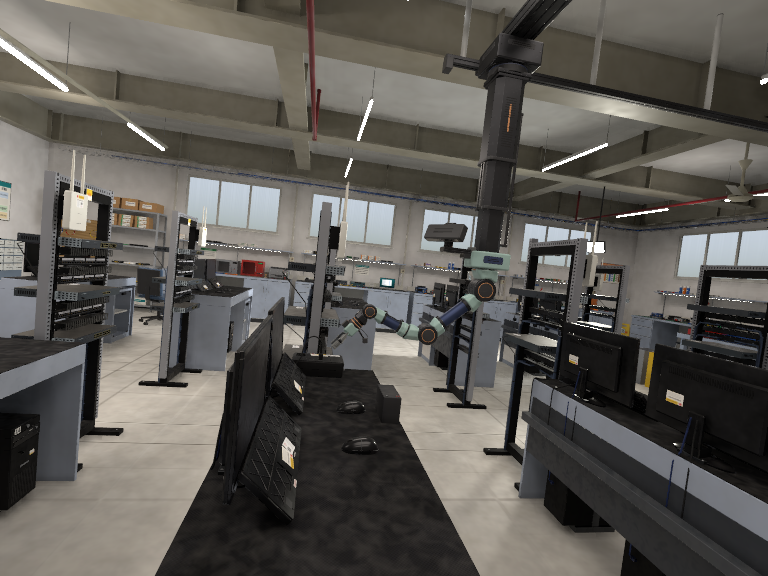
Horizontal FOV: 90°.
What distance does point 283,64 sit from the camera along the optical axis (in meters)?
3.674

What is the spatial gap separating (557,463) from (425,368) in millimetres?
3234

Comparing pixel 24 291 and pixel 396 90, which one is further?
pixel 396 90

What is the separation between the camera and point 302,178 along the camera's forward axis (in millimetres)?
7909

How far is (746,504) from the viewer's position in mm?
1153

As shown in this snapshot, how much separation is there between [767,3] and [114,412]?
558.7 cm

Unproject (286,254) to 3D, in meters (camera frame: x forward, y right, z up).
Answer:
(7.980, -2.011, 0.691)

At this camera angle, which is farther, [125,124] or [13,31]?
[125,124]

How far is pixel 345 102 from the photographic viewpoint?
17.138ft

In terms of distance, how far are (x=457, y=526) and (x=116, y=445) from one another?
82.96 inches

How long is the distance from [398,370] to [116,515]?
3.470 metres

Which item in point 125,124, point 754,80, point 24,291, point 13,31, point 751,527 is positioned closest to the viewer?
point 751,527

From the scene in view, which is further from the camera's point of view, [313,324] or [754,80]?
[754,80]

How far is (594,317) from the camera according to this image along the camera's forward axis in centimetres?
854.7

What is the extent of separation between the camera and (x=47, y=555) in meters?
1.538

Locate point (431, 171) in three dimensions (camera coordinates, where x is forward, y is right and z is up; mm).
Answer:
(8268, 1015, 2490)

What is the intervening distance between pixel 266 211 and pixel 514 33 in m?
6.846

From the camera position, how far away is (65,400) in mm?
1986

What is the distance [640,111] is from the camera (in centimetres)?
354.5

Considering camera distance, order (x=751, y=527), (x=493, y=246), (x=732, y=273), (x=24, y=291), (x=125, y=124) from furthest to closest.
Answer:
1. (x=125, y=124)
2. (x=732, y=273)
3. (x=24, y=291)
4. (x=493, y=246)
5. (x=751, y=527)

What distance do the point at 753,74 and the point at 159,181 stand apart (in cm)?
869.8

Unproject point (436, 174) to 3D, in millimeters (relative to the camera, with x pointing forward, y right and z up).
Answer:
(8320, 1129, 2441)

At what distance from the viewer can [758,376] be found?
1.226 metres
